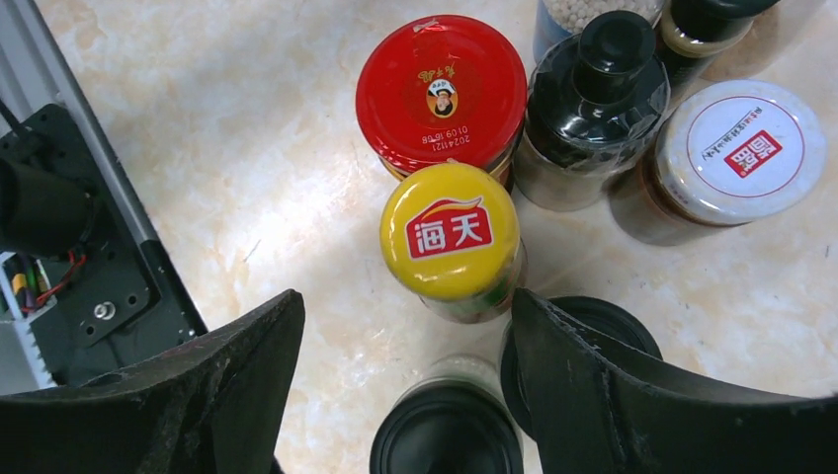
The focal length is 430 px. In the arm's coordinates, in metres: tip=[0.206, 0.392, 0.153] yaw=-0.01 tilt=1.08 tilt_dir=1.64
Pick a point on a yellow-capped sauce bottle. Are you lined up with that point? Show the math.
Yellow-capped sauce bottle: at (452, 249)
Where the gripper would land if it went straight down: (444, 312)
Error right in the image: about 0.020 m
Error up in the image: about 0.008 m
Image right, in the arm's axes = (cos(yaw), sin(yaw)) = (cos(-0.01), sin(-0.01)) = (1.000, -0.010)
Image up, in the arm's axes = (-sin(yaw), cos(yaw)) = (0.010, 1.000)
Move = error right * image right + error up * image up = 0.020 * (1.000, -0.010) + 0.008 * (0.010, 1.000) = (0.020, 0.008) m
Target = tip + move = (0.206, 0.392) + (0.020, 0.008) = (0.226, 0.400) m
Distance to move = sqrt(0.020^2 + 0.008^2) = 0.022 m
Lined up (within 0.02 m)? 0.022 >= 0.02, so no
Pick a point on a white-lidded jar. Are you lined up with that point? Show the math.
White-lidded jar: at (731, 168)
Where the gripper would land if it went straight down: (444, 312)
Error right in the image: about 0.130 m
Error up in the image: about 0.054 m
Image right, in the arm's axes = (cos(yaw), sin(yaw)) = (cos(-0.01), sin(-0.01)) = (1.000, -0.010)
Image up, in the arm's axes = (-sin(yaw), cos(yaw)) = (0.010, 1.000)
Move = error right * image right + error up * image up = 0.130 * (1.000, -0.010) + 0.054 * (0.010, 1.000) = (0.131, 0.053) m
Target = tip + move = (0.206, 0.392) + (0.131, 0.053) = (0.337, 0.445) m
Distance to move = sqrt(0.131^2 + 0.053^2) = 0.141 m
Lined up (within 0.02 m)? 0.141 >= 0.02, so no
